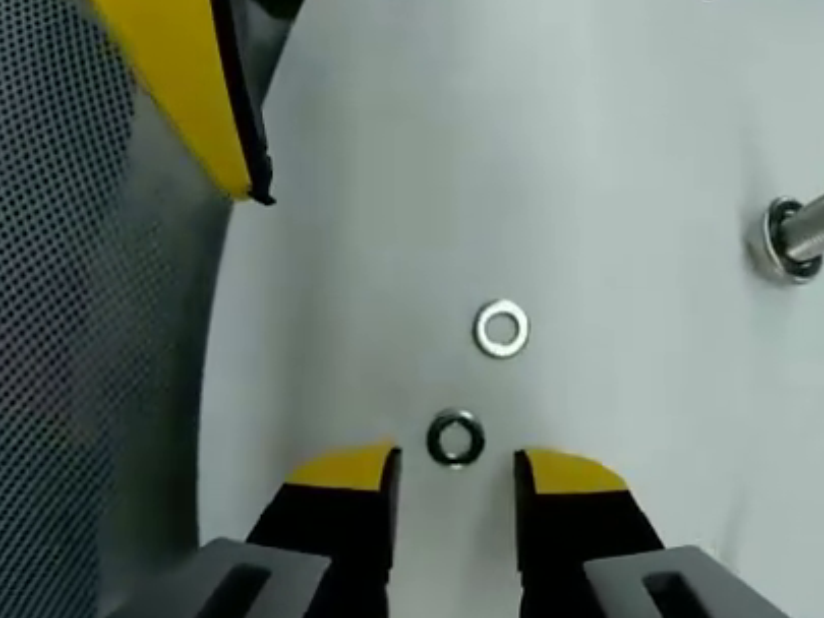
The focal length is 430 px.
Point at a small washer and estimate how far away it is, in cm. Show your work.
Location: (501, 310)
Edge pixels: (501, 299), (501, 358)
Apparent size = 358 - 299 = 59 px
Actual size ≈ 2.0 cm
Depth = focal length × actual size / apparent size = 430 × 2.0 / 59 = 14.6 cm
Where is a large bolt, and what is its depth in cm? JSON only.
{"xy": [796, 232], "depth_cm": 11.7}
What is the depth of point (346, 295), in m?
0.15
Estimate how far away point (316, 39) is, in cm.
18.2
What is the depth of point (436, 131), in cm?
16.3
